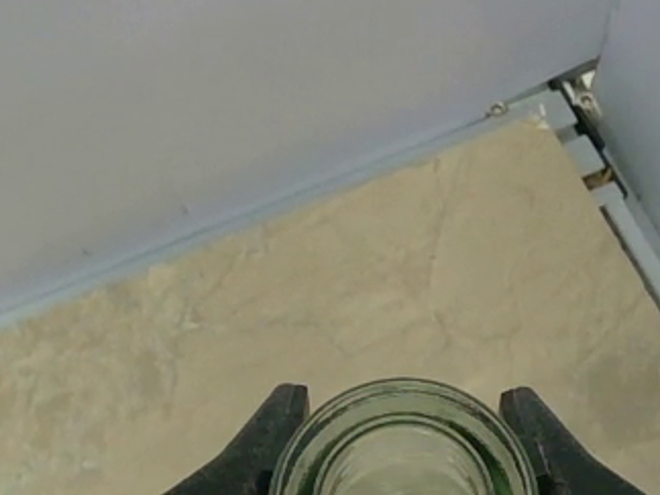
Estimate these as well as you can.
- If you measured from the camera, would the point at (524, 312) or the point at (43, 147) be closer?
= point at (43, 147)
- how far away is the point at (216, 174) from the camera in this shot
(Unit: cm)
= 40.4
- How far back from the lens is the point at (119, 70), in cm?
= 32.6
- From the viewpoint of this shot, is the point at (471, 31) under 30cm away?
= no
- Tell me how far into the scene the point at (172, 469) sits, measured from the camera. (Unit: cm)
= 38.3
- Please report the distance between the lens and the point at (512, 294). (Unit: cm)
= 40.3
